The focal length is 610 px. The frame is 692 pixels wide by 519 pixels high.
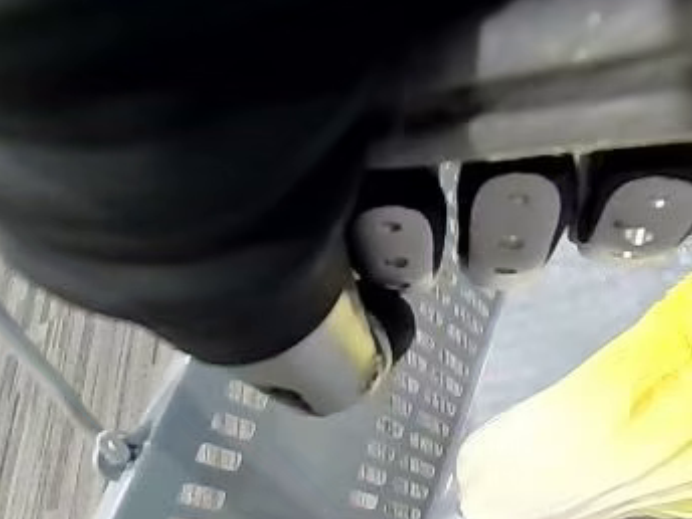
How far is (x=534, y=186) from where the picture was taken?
0.272ft

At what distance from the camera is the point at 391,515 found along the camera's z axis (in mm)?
301

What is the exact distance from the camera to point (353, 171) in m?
0.070

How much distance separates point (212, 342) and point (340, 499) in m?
0.225

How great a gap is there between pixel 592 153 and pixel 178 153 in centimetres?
5.8

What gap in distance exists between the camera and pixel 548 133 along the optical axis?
0.201 ft

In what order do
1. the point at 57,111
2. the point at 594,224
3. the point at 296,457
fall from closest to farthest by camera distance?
the point at 57,111, the point at 594,224, the point at 296,457

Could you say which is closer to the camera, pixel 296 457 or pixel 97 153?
pixel 97 153

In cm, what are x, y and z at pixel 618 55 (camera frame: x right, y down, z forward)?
(2.4, -1.8, 5.4)

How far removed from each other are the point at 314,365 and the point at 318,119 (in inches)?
1.64

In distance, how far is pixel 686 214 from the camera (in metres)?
0.084

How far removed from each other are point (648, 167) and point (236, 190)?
5.4 cm

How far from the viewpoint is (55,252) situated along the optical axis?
67mm

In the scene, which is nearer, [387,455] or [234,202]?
[234,202]

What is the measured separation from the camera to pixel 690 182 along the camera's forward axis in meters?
0.079

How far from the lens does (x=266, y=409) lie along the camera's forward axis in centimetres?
24.5

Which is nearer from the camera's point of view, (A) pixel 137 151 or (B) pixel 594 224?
(A) pixel 137 151

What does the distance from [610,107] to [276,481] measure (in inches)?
9.03

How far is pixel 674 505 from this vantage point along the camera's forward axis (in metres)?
0.243

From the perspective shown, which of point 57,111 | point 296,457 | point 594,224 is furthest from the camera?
point 296,457

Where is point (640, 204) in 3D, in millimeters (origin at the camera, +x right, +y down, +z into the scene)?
(41, -8, 83)

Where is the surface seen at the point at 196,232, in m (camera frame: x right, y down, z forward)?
(-0.015, -0.003, 0.062)

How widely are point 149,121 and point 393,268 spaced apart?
0.049 meters
